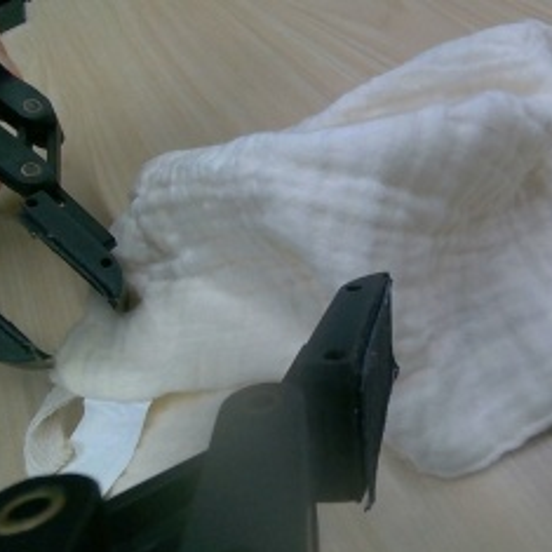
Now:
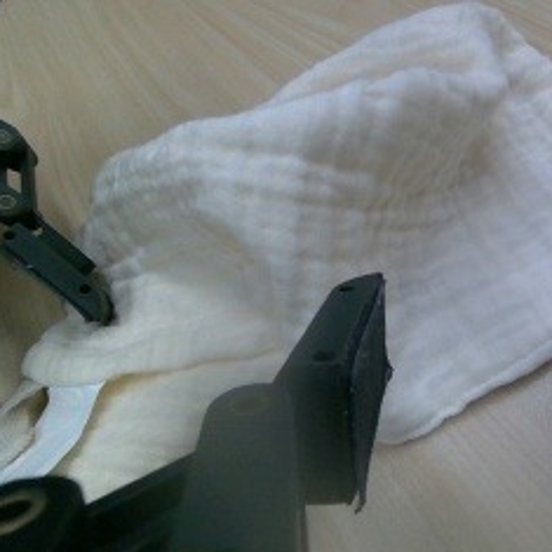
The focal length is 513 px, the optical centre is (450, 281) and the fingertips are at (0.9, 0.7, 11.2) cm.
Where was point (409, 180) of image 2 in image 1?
[475, 204]
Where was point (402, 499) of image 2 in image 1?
[461, 534]
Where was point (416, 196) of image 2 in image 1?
[478, 219]
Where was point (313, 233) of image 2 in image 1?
[386, 259]
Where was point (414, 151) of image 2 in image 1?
[487, 177]
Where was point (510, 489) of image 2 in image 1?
out of view
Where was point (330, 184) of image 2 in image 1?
[405, 208]
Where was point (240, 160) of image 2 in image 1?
[316, 180]
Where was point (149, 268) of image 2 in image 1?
[194, 273]
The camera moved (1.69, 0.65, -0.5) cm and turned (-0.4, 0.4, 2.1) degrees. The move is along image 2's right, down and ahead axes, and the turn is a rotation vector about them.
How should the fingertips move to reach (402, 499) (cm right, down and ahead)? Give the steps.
In image 1: (461, 534)
Lens distortion: small
Without the rotation = (461, 534) rotated by (0.4, -0.4, -2.1) degrees = (467, 529)
Parallax in x = 467 - 402 = 65 px
Pixels from centre = 467 - 450 = 17 px
Depth = (focal length · move right - pixels from centre · move ahead) / parallax = (513 · 1.69 - 17 · (-0.5)) / 65 = (866.97 - (-8.5)) / 65 = 875.47 / 65 = 13.5 cm
Right of the camera = (x - centre x) · depth / focal length = (402 - 450) · 13.5 / 513 = -1.3 cm
Down from the camera = (y - centre y) · depth / focal length = (499 - 281) · 13.5 / 513 = 5.7 cm
Offset = (right, down, depth) - fingertips = (-1.3, 5.7, 13.5) - (0.9, 0.7, 11.2) = (-2.2, 5.0, 2.3) cm
Is that point where the fingertips would close? no
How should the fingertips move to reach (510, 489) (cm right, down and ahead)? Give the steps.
In image 1: out of view, so can't triangulate
Depth by eye ≈ 12.9 cm
Right of the camera = (x - centre x) · depth / focal length = (510 - 450) · 12.9 / 513 = 1.5 cm
Down from the camera = (y - centre y) · depth / focal length = (489 - 281) · 12.9 / 513 = 5.2 cm
Offset = (right, down, depth) - fingertips = (1.5, 5.2, 12.9) - (0.9, 0.7, 11.2) = (0.6, 4.5, 1.7) cm
Is that point where the fingertips would close? no
